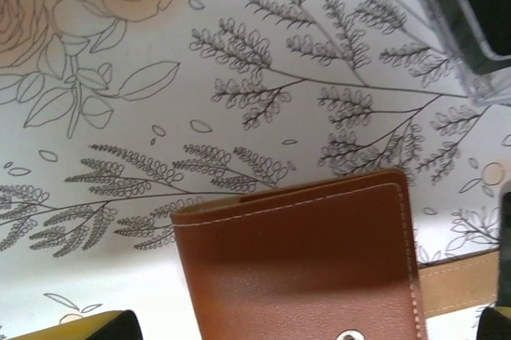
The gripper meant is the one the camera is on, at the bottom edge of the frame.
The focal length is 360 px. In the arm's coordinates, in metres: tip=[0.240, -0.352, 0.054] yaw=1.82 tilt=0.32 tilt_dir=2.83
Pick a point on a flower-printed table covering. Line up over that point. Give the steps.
Flower-printed table covering: at (162, 90)
Going straight down, the gripper lands at: (297, 295)
Error right in the image ≈ -0.039 m
Error up in the image ≈ 0.062 m
Image right, in the arm's axes = (cos(yaw), sin(yaw)) = (cos(1.82), sin(1.82)) = (-0.247, 0.969)
Image up, in the arm's axes = (-sin(yaw), cos(yaw)) = (-0.969, -0.247)
Move = error right * image right + error up * image up = -0.039 * (-0.247, 0.969) + 0.062 * (-0.969, -0.247) = (-0.050, -0.053) m
Target = tip + move = (0.240, -0.352) + (-0.050, -0.053) = (0.190, -0.405) m
Length of the move = sqrt((-0.050)^2 + (-0.053)^2) = 0.073 m
Lined up before moving (within 0.02 m)? 0.073 >= 0.02, so no
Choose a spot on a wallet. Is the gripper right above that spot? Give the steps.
Wallet: at (301, 274)
Going straight down, the gripper lands at: (297, 295)
Error right in the image ≈ 0.001 m
Error up in the image ≈ 0.007 m
Image right, in the arm's axes = (cos(yaw), sin(yaw)) = (cos(1.82), sin(1.82)) = (-0.247, 0.969)
Image up, in the arm's axes = (-sin(yaw), cos(yaw)) = (-0.969, -0.247)
Move = error right * image right + error up * image up = 0.001 * (-0.247, 0.969) + 0.007 * (-0.969, -0.247) = (-0.007, -0.001) m
Target = tip + move = (0.240, -0.352) + (-0.007, -0.001) = (0.233, -0.353) m
Length of the move = sqrt((-0.007)^2 + (-0.001)^2) = 0.007 m
Lined up (within 0.02 m)? 0.007 < 0.02, so yes
